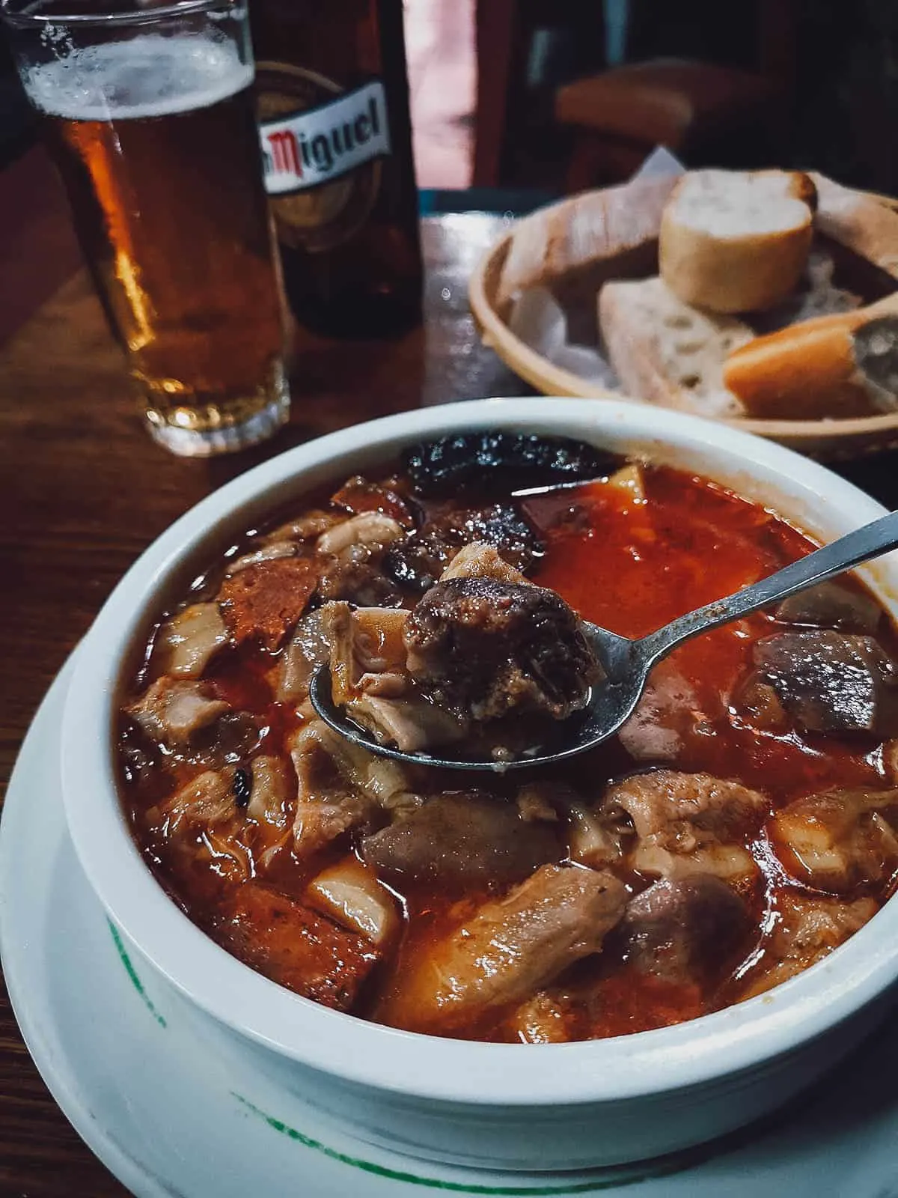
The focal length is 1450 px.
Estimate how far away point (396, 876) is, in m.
0.322
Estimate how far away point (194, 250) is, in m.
0.443
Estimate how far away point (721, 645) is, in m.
0.360
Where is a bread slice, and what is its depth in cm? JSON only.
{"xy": [582, 233], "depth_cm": 50.9}
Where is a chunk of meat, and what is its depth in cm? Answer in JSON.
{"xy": [508, 949], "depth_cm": 30.6}
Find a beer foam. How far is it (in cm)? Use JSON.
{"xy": [138, 79], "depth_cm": 42.0}
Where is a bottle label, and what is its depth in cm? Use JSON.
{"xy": [319, 153], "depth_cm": 47.5}
